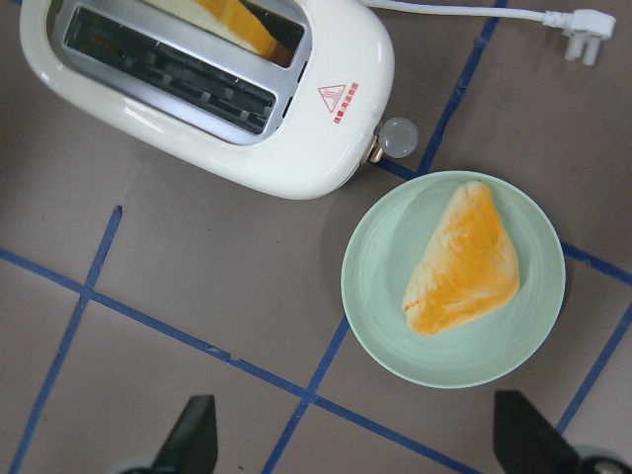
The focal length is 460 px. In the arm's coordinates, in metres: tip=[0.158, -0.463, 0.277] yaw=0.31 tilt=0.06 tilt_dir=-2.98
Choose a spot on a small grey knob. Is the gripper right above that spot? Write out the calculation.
Small grey knob: pixel (400, 134)
Going straight down, the gripper lands at: (348, 278)
Error right in the picture ≈ 0.032 m
Error up in the picture ≈ 0.109 m
Picture right, in the arm's axes = (cos(yaw), sin(yaw)) = (cos(0.31), sin(0.31)) = (0.952, 0.305)
Picture up, in the arm's axes = (-sin(yaw), cos(yaw)) = (-0.305, 0.952)
Move = error right * picture right + error up * picture up = 0.032 * (0.952, 0.305) + 0.109 * (-0.305, 0.952) = (-0.003, 0.114) m
Target = tip + move = (0.158, -0.463) + (-0.003, 0.114) = (0.155, -0.349) m
Length of the move = sqrt((-0.003)^2 + 0.114^2) = 0.114 m
Lined up (within 0.02 m)? 0.114 >= 0.02, so no
